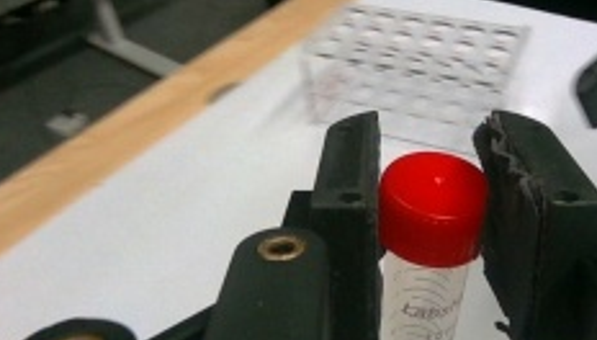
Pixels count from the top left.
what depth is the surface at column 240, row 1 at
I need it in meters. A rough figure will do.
Close to 2.06 meters.
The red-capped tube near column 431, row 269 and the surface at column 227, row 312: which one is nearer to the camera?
The surface at column 227, row 312.
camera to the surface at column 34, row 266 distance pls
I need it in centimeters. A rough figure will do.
It's roughly 39 centimeters from the lens.
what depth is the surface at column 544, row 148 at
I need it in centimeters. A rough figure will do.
Depth: 8 centimeters.
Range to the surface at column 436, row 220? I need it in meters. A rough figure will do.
The camera is 0.08 meters from the surface at column 436, row 220.
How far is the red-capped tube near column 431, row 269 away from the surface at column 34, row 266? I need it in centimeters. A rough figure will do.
Just about 36 centimeters.
